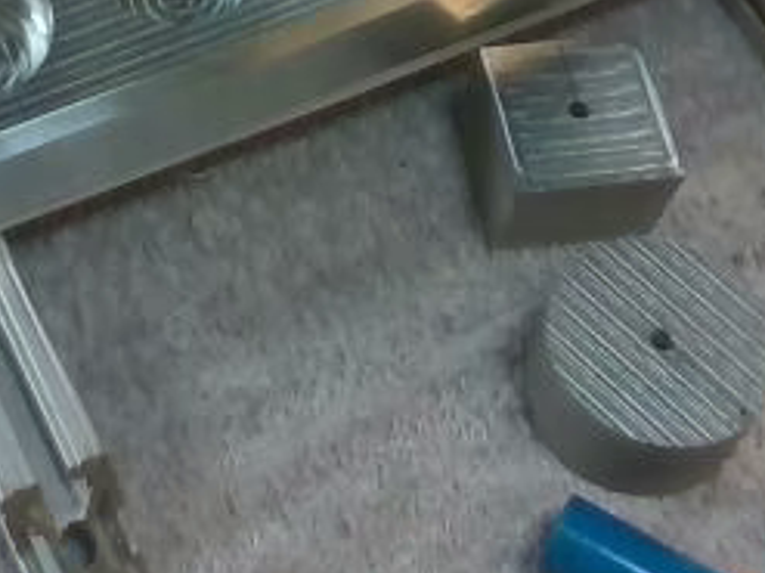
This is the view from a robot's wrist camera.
Relative to the blue cylinder near <624, 571>, is the camera's pointing error a leftward one? -> yes
Compared with the spot now at the image centre, does the blue cylinder near <624, 571> slip out of the picture later or earlier when the camera turns left? -> earlier
Taking image rows numbered from the bottom, is the row of the round metal disc near <651, 351> minus the row of the square block near <568, 144> positive or negative? -> negative
